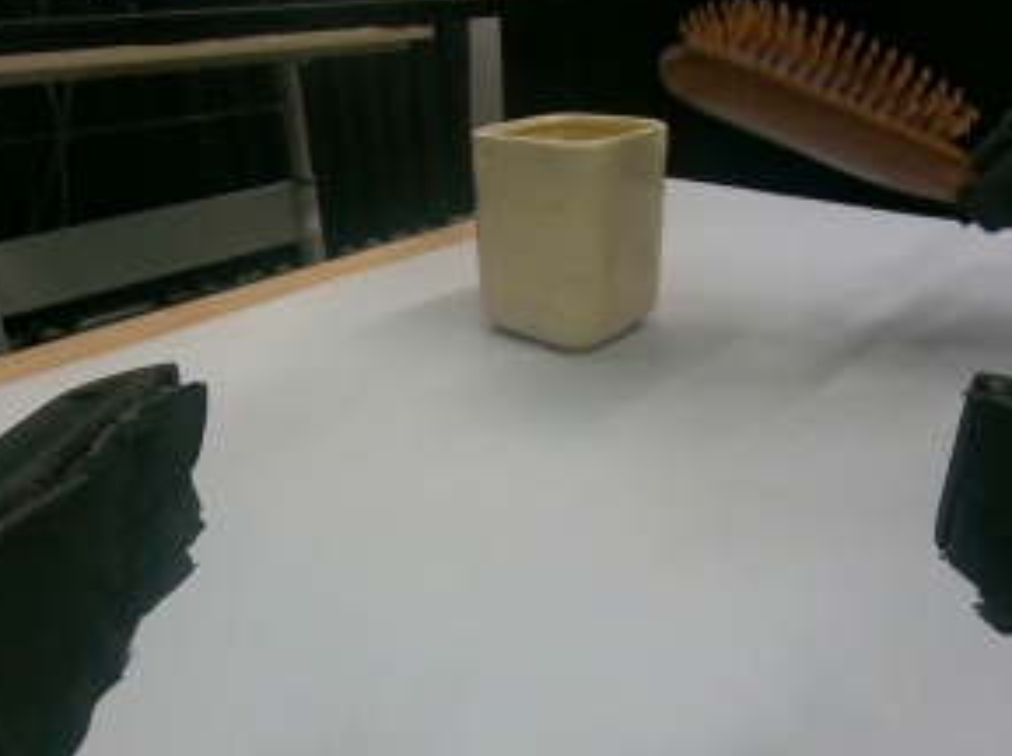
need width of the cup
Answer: 9.6 cm
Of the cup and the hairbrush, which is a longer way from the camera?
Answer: the cup
